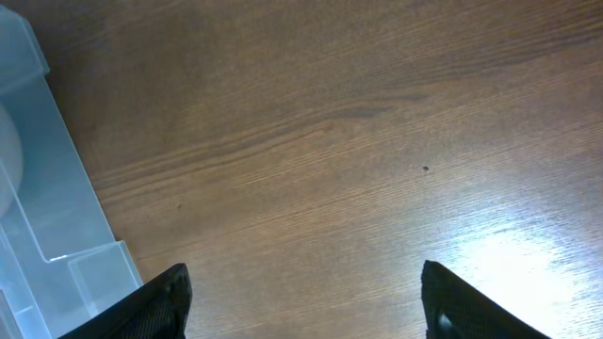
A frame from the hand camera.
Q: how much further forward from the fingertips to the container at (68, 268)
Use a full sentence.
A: The approach-axis offset between the TCP and the container at (68, 268) is 19.5 cm.
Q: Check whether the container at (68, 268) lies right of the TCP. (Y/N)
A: N.
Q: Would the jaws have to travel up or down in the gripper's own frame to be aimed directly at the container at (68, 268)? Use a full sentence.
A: In the gripper's own frame, pointing straight at the container at (68, 268) requires the gripper to move down.
